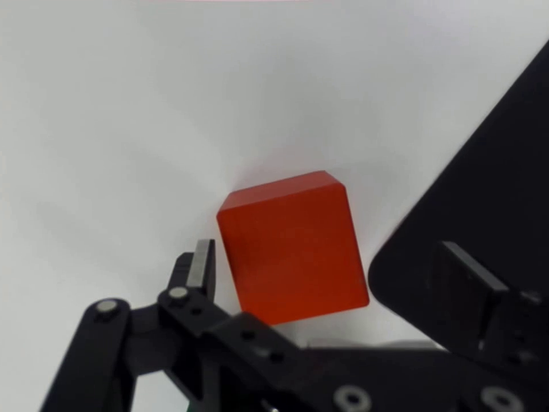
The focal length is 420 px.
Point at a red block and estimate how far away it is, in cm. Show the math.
Location: (286, 225)
Opposite edges: (229, 263), (355, 235)
Size in the image = sqrt((355 - 229)**2 + (263 - 235)**2) = 129 px
Physical size ~ 5.2 cm
Depth = focal length * physical size / size in the image = 420 * 5.2 / 129 = 16.9 cm
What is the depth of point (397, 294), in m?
0.220
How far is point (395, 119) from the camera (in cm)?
20.6
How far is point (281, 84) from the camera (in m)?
0.208
